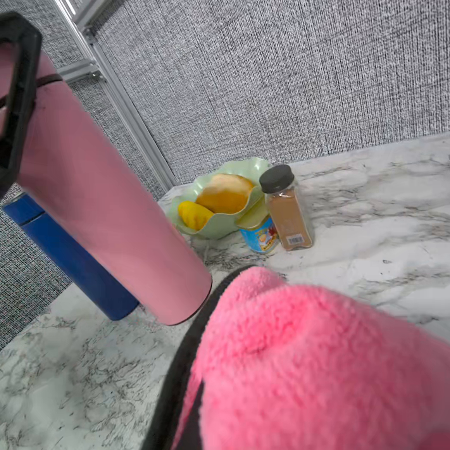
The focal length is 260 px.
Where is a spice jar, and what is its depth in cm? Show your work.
Position in the image: (278, 181)
Edge pixels: (273, 167), (298, 247)
Apparent span = sqrt((298 - 273)^2 + (247 - 167)^2) = 84 px
True span ≈ 10.9 cm
Depth = focal length * true span / apparent span = 260 * 10.9 / 84 = 33.7 cm
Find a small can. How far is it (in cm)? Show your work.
Position in the image: (257, 228)
Edge pixels: (248, 210), (270, 250)
Apparent span = sqrt((270 - 248)^2 + (250 - 210)^2) = 46 px
True span ≈ 6.6 cm
Depth = focal length * true span / apparent span = 260 * 6.6 / 46 = 37.3 cm
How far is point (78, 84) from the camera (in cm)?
68.4
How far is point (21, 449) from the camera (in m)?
0.317
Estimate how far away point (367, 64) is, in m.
0.445
